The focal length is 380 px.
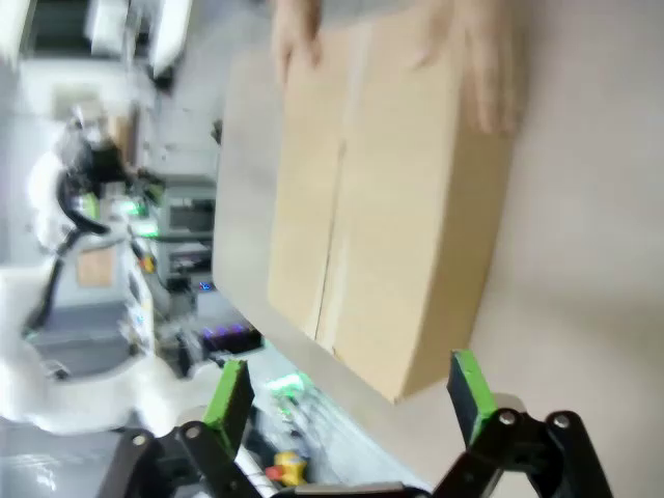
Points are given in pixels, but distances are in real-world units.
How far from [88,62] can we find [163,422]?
215.18 inches

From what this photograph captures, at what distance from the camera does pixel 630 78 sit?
0.219 meters

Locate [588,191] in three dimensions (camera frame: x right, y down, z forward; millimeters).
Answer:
(220, -58, 268)

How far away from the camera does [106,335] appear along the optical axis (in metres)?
4.646

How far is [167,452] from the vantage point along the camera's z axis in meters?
0.094

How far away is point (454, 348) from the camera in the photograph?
36.1 cm

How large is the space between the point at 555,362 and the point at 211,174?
3.458 m

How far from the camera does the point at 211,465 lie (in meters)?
0.086

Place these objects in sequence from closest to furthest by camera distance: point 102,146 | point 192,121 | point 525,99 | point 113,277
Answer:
1. point 525,99
2. point 102,146
3. point 113,277
4. point 192,121

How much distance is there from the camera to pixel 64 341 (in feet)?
14.063

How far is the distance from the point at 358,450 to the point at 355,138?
0.653 m

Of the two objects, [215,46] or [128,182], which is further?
[215,46]

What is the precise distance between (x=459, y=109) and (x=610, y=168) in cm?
14.3

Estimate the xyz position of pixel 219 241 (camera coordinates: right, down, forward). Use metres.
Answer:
(-0.281, -0.044, 0.900)

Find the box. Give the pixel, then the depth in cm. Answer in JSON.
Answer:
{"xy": [384, 198], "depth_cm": 32.8}

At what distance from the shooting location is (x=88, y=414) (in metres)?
0.637

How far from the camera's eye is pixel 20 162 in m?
3.780

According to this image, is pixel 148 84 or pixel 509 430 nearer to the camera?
pixel 509 430
